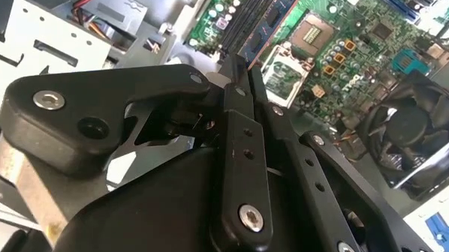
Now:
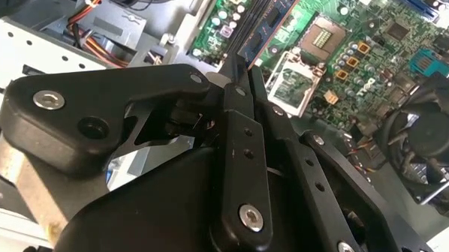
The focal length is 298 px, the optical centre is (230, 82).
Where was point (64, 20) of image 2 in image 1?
[69, 4]
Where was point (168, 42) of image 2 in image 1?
[167, 30]
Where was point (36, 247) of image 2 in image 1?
[26, 231]
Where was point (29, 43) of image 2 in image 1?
[42, 19]
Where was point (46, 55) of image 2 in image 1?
[57, 31]
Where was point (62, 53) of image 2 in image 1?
[72, 30]
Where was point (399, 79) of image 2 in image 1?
[383, 76]
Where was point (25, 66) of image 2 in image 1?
[36, 41]
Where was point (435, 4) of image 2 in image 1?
[416, 7]
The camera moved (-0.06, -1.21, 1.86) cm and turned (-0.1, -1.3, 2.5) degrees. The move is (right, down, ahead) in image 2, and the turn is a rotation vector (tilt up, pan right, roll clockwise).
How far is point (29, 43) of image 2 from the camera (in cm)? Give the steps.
Same point in image 1: (42, 19)
Lens distortion: small
Corrected for the turn = (42, 19) rotated by (0.1, 1.3, -2.5) degrees = (49, 27)
Disparity in x = 49 - 29 = 20 px
Pixels from centre = 49 - 230 = -181 px
Depth = (focal length · move right - pixels from centre · move ahead) / disparity = (298 · (-0.06) - (-181) · 1.86) / 20 = (-17.88 - (-336.66)) / 20 = 318.78 / 20 = 15.9 cm
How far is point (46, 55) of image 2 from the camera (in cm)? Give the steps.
Same point in image 1: (57, 31)
Lens distortion: small
Corrected for the turn = (57, 31) rotated by (0.1, 1.3, -2.5) degrees = (64, 38)
Disparity in x = 64 - 46 = 18 px
Pixels from centre = 64 - 230 = -166 px
Depth = (focal length · move right - pixels from centre · move ahead) / disparity = (298 · (-0.06) - (-166) · 1.86) / 18 = (-17.88 - (-308.76)) / 18 = 290.88 / 18 = 16.2 cm
